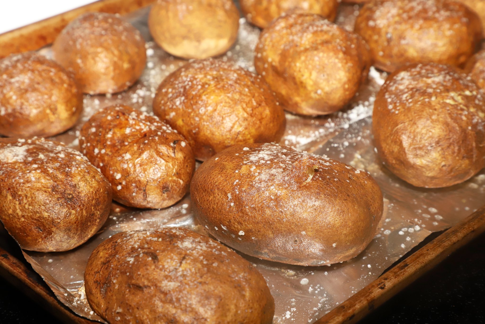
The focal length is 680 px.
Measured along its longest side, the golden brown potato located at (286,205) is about 108 millimeters.
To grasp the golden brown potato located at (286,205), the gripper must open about 63 millimeters.
